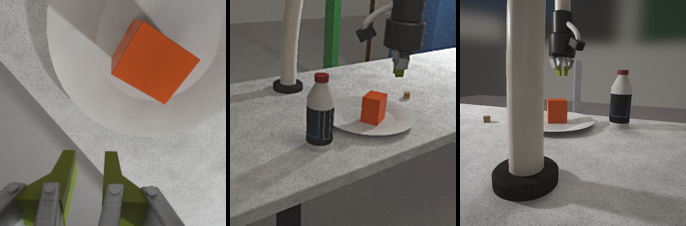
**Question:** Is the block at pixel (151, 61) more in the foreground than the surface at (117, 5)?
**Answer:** Yes.

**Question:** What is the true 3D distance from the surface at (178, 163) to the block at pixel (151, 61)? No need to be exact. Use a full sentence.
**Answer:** The distance of the surface at (178, 163) from the block at pixel (151, 61) is about 0.21 meters.

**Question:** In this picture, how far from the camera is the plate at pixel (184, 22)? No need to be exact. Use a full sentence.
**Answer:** The distance from the camera to the plate at pixel (184, 22) is 0.19 meters.

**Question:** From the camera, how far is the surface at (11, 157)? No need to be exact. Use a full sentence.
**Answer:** The surface at (11, 157) has a depth from the camera of 1.11 meters.

